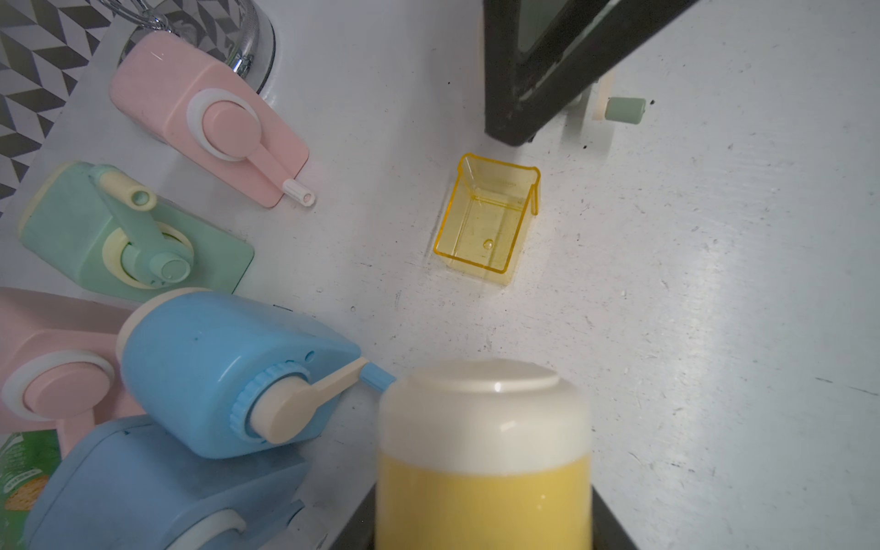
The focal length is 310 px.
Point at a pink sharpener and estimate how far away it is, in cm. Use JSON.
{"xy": [181, 94], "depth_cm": 16.6}
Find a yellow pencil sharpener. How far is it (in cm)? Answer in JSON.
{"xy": [493, 203], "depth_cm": 20.3}
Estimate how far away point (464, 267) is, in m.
0.200
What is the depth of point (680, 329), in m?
0.169
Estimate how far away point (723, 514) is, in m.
0.149
